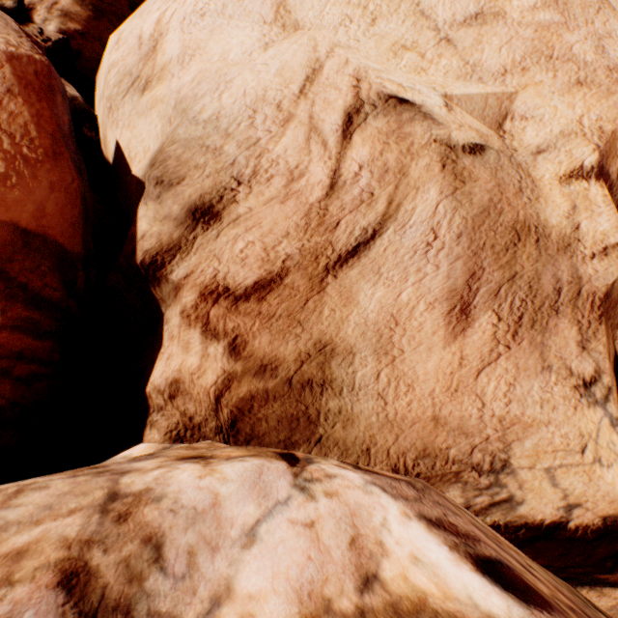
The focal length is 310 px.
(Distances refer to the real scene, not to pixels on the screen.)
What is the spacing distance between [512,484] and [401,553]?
173 cm

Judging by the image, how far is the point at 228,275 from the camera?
10.7 feet

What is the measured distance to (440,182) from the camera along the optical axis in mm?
3057

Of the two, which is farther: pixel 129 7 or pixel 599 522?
pixel 129 7

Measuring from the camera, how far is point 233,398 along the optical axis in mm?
3148

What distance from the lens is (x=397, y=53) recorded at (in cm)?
408

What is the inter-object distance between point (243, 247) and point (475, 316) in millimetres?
2492

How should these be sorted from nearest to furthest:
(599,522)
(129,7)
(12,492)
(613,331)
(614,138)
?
(12,492) < (599,522) < (613,331) < (614,138) < (129,7)

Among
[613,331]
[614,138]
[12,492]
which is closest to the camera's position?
[12,492]

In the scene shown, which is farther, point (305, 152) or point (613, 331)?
point (613, 331)

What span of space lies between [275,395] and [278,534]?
1.35 m

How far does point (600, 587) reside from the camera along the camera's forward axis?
3.50 metres

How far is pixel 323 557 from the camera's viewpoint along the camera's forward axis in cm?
197

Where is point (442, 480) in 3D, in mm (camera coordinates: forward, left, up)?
(3291, -1424, -1825)

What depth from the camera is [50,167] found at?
116 inches

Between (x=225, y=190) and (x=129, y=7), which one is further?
(x=129, y=7)

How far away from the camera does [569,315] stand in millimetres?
3338

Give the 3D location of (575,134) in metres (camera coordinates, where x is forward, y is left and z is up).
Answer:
(3.88, -3.34, 2.19)

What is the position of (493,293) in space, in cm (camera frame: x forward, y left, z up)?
(315, -189, 16)

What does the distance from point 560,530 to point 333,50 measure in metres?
5.67

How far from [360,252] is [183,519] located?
265cm

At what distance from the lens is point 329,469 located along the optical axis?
2.84m

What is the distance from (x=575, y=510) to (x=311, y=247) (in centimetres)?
380
